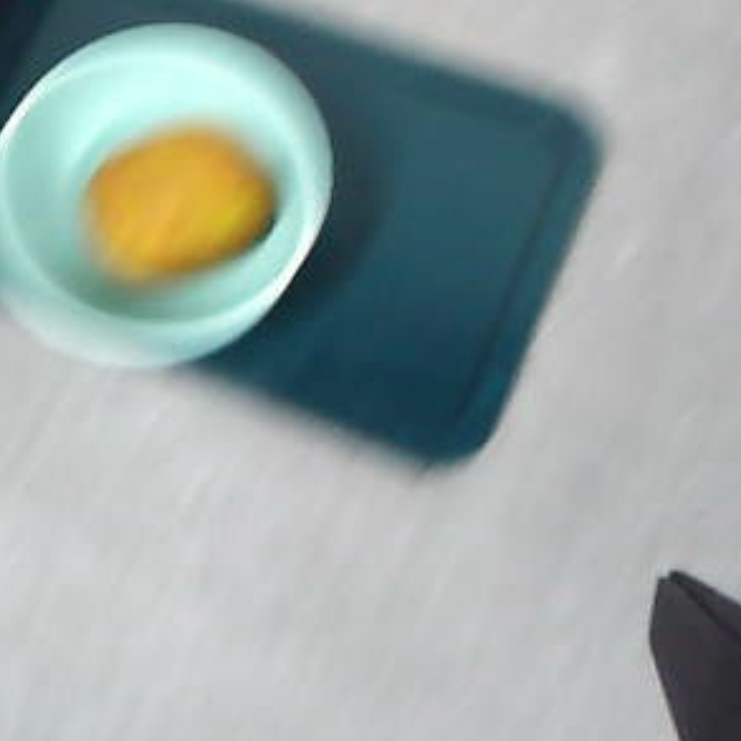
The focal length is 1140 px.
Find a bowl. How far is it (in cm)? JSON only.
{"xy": [137, 82], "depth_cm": 43.0}
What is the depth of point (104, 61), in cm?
42.1
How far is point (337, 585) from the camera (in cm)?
42.1
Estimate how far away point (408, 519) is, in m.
0.425
